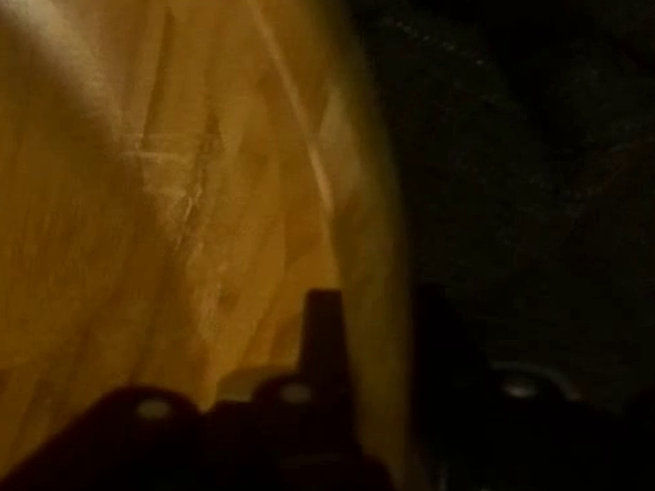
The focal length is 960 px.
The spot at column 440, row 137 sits 51.0 centimetres from the camera.
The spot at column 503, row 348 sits 56.5 centimetres from the camera.
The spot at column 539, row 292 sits 54.9 centimetres from the camera.
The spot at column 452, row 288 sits 51.7 centimetres from the camera.
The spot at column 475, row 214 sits 51.4 centimetres from the camera.
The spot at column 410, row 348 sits 14.3 centimetres from the camera.
